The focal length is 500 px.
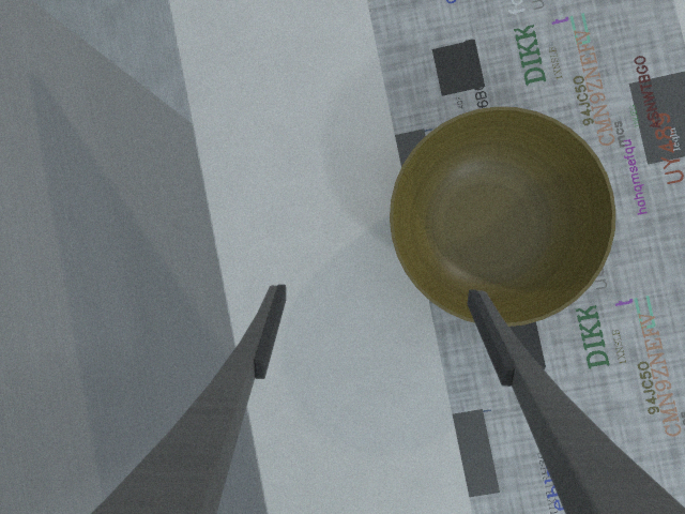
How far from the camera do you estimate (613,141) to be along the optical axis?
474 mm

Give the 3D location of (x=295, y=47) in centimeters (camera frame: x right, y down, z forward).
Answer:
(-4.7, -21.1, 50.5)

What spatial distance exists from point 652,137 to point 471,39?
19.4cm

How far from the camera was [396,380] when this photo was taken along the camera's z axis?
0.484 m

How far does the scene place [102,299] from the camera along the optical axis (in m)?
0.723

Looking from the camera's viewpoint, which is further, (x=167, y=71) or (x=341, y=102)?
(x=167, y=71)

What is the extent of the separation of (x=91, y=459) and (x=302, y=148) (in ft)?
1.544

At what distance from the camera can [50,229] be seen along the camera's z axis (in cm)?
64.2

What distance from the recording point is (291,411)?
0.493 meters

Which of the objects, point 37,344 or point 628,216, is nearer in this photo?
point 628,216

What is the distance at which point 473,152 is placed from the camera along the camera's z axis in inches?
18.31

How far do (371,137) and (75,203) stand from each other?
0.459m

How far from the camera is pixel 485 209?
0.478 metres

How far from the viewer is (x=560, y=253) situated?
452 millimetres

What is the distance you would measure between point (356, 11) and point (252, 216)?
9.07 inches

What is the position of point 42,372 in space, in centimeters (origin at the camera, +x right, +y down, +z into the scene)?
(-34.4, 13.2, 57.4)

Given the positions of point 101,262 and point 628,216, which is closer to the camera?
point 628,216

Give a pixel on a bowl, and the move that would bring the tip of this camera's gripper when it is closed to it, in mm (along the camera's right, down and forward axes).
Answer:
[503,214], offset (143, -51, 336)
